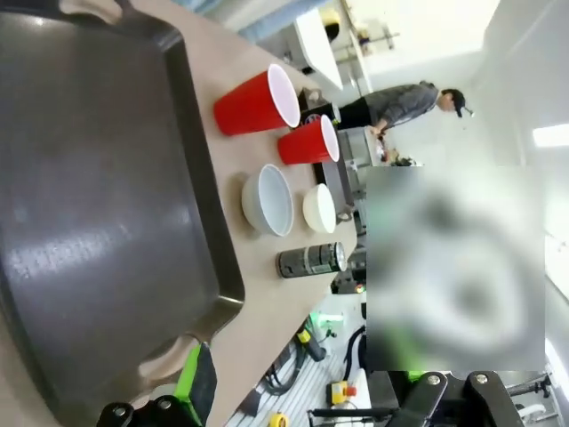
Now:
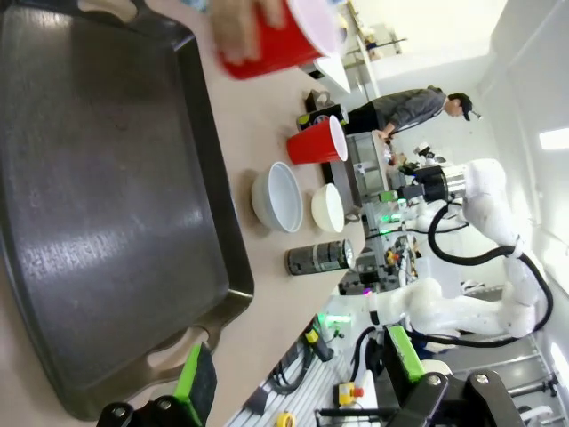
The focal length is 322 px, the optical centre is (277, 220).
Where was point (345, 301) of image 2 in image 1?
[337, 299]
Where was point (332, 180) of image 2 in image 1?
[323, 180]
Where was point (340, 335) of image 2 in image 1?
[333, 335]
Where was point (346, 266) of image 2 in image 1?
[337, 269]
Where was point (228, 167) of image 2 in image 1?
[217, 172]
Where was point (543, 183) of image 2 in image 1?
[538, 181]
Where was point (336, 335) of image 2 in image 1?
[329, 335]
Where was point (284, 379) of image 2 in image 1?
[277, 380]
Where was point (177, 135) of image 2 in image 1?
[165, 140]
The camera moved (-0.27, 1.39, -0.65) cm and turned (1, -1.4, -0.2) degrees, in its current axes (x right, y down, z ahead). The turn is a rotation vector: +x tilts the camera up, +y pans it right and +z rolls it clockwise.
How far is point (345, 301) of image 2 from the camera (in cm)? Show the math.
Same point in image 1: (337, 299)
Lens distortion: small
With the camera's turn undone = (337, 299) rotated by (-1, 1.4, 0.2) degrees = (345, 306)
Shift in y = 306 − 301 = 5 px, too small to triangulate
Estimated depth ≈ 107.8 cm
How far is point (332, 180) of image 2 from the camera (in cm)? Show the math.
Same point in image 1: (323, 180)
Lens distortion: small
With the camera's turn undone = (323, 180) rotated by (-1, 1.4, 0.2) degrees = (331, 186)
Shift in y = 186 − 180 = 6 px, too small to triangulate
Estimated depth ≈ 81.3 cm
